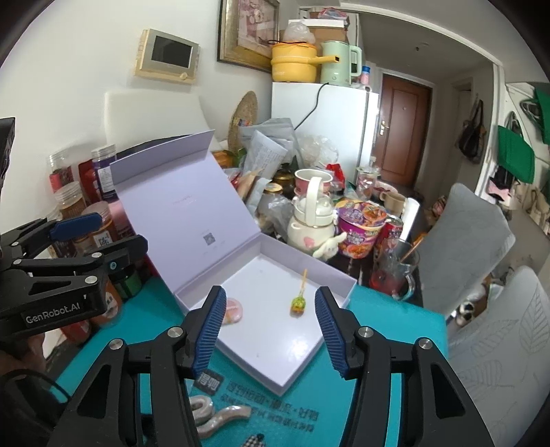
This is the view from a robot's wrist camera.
Depth-wise, pixel (218, 109) exceeds pixel (328, 279) by 312 millimeters.
Pixel (383, 275) sits 364 millimeters from the camera.
The direct distance between pixel (416, 142) and pixel (129, 234) works out to 3967 millimeters.
